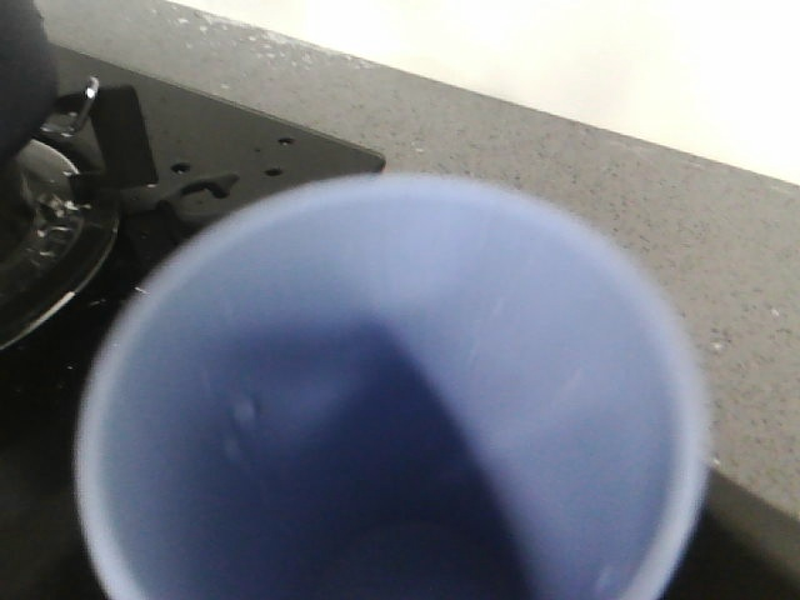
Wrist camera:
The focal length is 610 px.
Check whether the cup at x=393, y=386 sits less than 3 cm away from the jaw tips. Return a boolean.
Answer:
true
